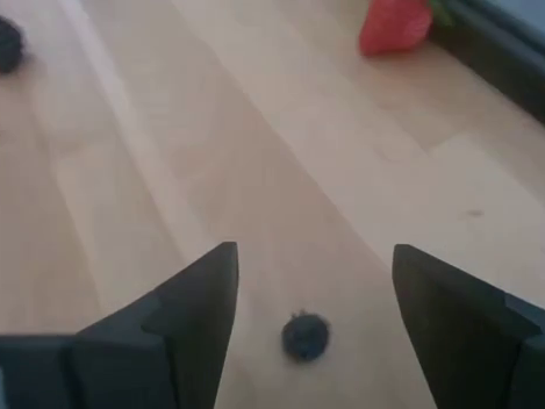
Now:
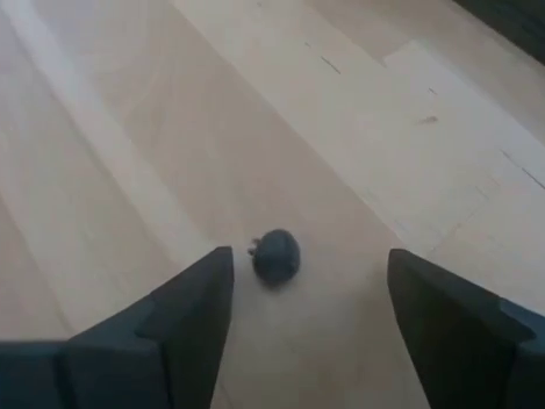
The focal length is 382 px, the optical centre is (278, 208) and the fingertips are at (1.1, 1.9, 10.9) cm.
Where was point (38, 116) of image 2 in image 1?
[119, 183]
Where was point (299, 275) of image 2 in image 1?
[326, 355]
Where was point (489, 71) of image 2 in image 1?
[535, 166]
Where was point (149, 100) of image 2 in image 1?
[211, 176]
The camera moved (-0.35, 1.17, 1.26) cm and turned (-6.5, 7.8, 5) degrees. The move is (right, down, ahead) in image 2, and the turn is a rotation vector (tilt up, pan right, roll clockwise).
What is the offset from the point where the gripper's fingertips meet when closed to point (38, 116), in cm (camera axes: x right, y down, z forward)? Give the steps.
Match in image 1: (119, 183)
Lens distortion: small
Corrected for the turn = (119, 183) rotated by (6.5, -7.8, -5) degrees = (48, 153)
Shift in y = 153 − 116 = 37 px
Pixels from centre = 153 − 208 = -55 px
Depth = (focal length × move down − pixels from centre × move ahead) ÷ shift = (382 × 1.17 − (-55) × 1.26) ÷ 37 = (446.94 − (-69.3)) ÷ 37 = 516.24 ÷ 37 = 14.0 cm
Right of the camera = (x − centre x) × depth ÷ focal length = (38 − 278) × 14.0 ÷ 382 = -8.8 cm
Down from the camera = (y − centre y) × depth ÷ focal length = (116 − 208) × 14.0 ÷ 382 = -3.4 cm
Offset = (right, down, depth) − fingertips = (-8.8, -3.4, 14.0) − (1.1, 1.9, 10.9) = (-9.9, -5.3, 3.1) cm
Between the fingers? no
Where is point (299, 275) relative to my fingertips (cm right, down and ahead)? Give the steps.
Match in image 1: (326, 355)
Lens distortion: small
Corrected for the turn = (326, 355) rotated by (6.5, -7.8, -5) degrees = (283, 304)
Shift in y = 304 − 275 = 29 px
Pixels from centre = 304 − 208 = 96 px
Depth = (focal length × move down − pixels from centre × move ahead) ÷ shift = (382 × 1.17 − 96 × 1.26) ÷ 29 = (446.94 − 120.96) ÷ 29 = 325.98 ÷ 29 = 11.2 cm
Right of the camera = (x − centre x) × depth ÷ focal length = (299 − 278) × 11.2 ÷ 382 = 0.6 cm
Down from the camera = (y − centre y) × depth ÷ focal length = (275 − 208) × 11.2 ÷ 382 = 2.0 cm
Offset = (right, down, depth) − fingertips = (0.6, 2.0, 11.2) − (1.1, 1.9, 10.9) = (-0.5, 0.1, 0.3) cm
Between the fingers? yes
